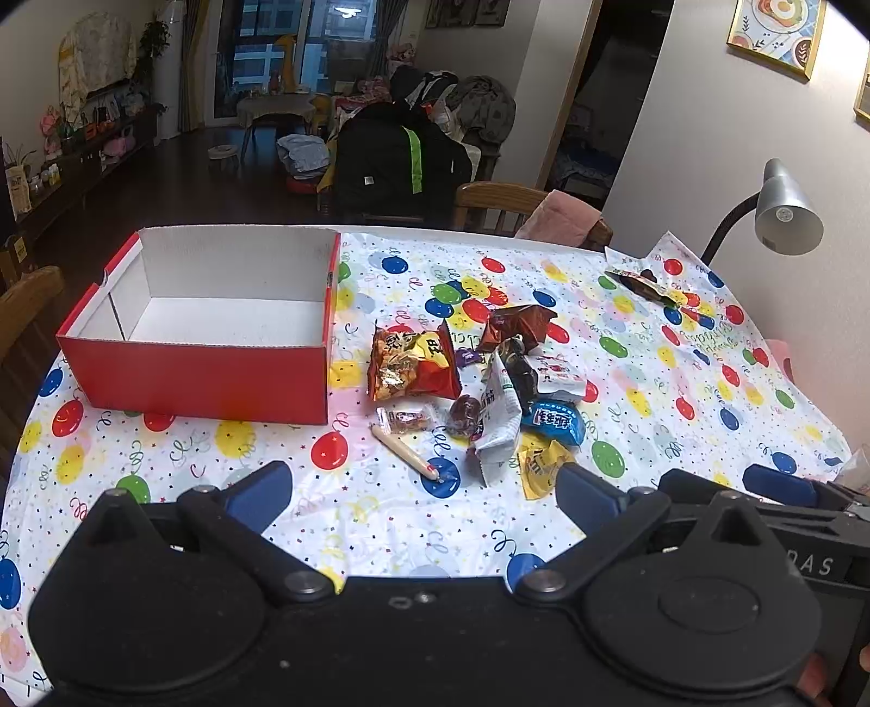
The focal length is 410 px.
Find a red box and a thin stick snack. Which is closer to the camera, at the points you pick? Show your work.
Red box: at (207, 381), depth ≈ 31.8 cm
Thin stick snack: at (408, 452), depth ≈ 37.0 cm
Compare the depths: 31.8 < 37.0
Closer to the camera: red box
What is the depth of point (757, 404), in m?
0.535
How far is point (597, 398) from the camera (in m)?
0.475
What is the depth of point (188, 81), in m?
2.971
